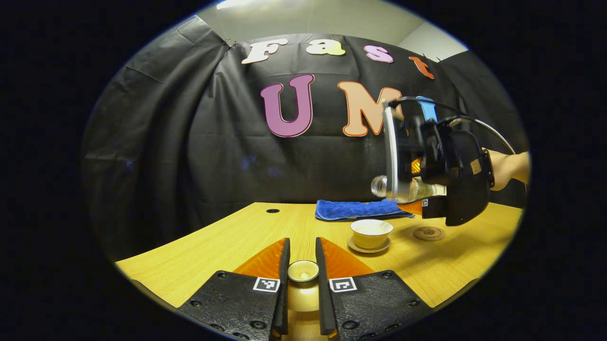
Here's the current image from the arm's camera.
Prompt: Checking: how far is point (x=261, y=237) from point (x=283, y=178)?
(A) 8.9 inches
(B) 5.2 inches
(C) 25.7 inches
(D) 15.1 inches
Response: D

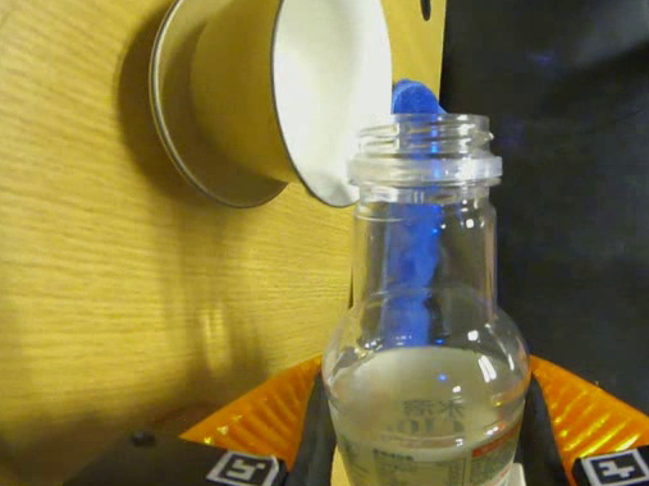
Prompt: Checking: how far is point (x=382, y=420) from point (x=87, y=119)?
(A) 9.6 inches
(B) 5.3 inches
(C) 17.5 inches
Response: B

